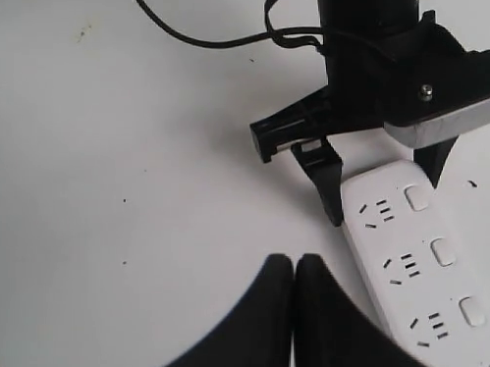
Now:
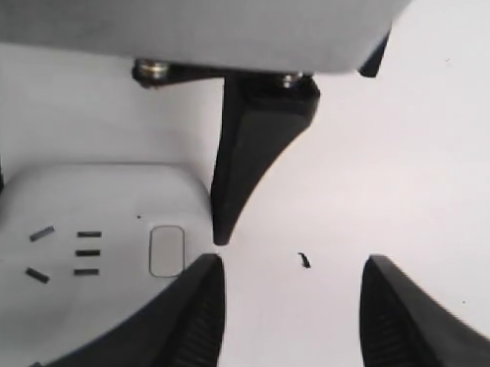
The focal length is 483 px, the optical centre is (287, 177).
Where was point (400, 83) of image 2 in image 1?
hidden
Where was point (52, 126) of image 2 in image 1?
hidden
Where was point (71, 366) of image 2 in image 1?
on the gripper
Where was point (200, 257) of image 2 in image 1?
on the gripper
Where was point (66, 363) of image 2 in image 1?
on the gripper
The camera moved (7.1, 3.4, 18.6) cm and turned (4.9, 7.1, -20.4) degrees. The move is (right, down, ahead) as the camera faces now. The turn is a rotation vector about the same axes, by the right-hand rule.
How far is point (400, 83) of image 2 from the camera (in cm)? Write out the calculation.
In image 1: hidden, so can't triangulate
Estimated depth ≈ 25.4 cm
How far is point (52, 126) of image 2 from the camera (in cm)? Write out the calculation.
In image 1: hidden, so can't triangulate
Estimated depth ≈ 20.2 cm
